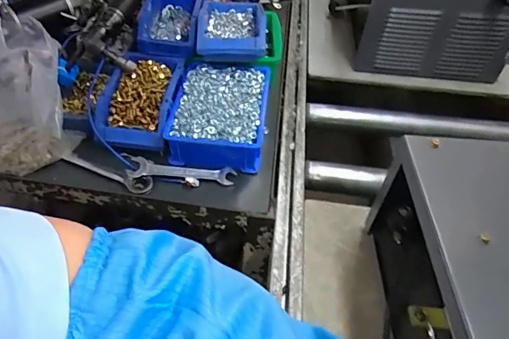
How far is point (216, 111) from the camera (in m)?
0.616
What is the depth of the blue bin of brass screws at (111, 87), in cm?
66.2
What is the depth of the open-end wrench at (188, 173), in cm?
59.2
